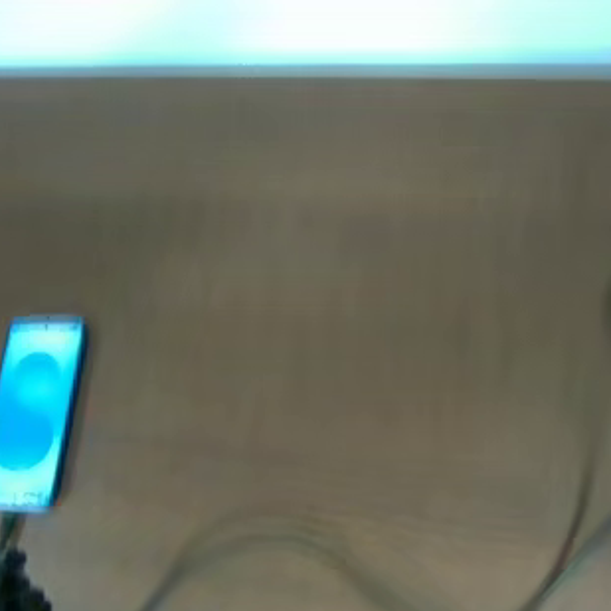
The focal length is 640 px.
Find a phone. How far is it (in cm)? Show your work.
Position in the image: (36, 388)
Edge pixels: (12, 512), (48, 317)
Apparent size = √((48 − 12)² + (512 − 317)²) = 198 px
True size ≈ 16.7 cm
Distance from the camera = focal length × true size / apparent size = 640 × 16.7 / 198 = 54.0 cm
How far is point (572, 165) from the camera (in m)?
0.546
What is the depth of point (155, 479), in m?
0.510
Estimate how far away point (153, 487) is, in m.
0.508
